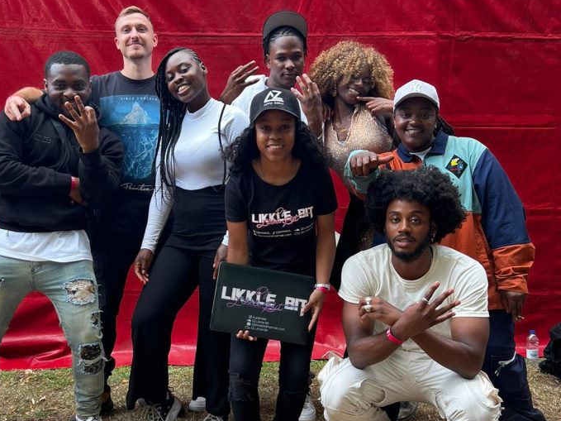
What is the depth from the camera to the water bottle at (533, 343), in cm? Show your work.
Opposite edges: (532, 329), (532, 361)
Real size parallel to the image plane ≈ 24.0 cm
Apparent size = 361 - 329 = 32 px
Focal length ≈ 620 px
Distance from the camera = focal length · real size / apparent size = 620 · 24.0 / 32 = 465.0 cm
